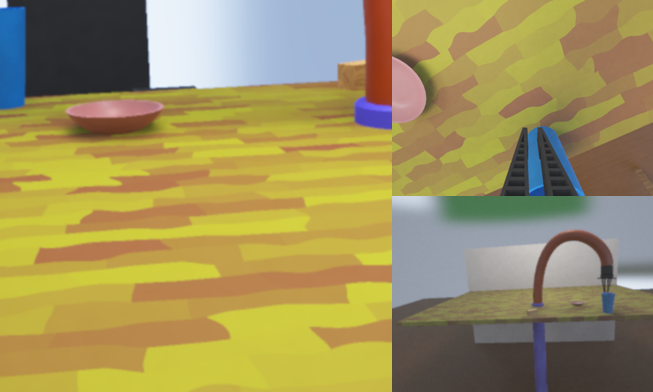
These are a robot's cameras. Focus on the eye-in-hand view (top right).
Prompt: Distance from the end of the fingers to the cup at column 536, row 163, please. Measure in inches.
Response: 2.0 in

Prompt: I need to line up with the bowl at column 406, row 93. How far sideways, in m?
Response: left by 0.168 m

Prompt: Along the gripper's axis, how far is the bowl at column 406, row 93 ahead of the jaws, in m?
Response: 0.087 m

